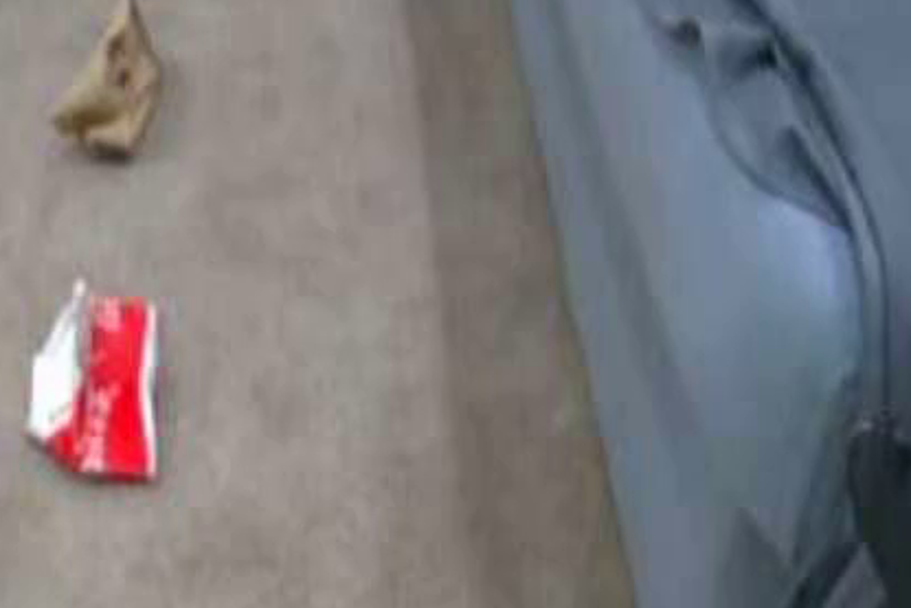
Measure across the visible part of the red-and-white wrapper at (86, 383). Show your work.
Actual size ≈ 9.7 cm
Edges: (31, 383), (154, 383)
Size in the image = 154 - 31 = 123 px
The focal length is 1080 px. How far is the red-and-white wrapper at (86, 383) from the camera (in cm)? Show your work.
Depth = focal length · actual size / size in the image = 1080 · 9.7 / 123 = 85.2 cm
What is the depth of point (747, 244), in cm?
48.8
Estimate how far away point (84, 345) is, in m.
0.870
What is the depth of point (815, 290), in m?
0.450
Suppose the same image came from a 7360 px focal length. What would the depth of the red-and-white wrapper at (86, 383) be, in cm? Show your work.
Depth = focal length · actual size / size in the image = 7360 · 9.7 / 123 = 580.4 cm
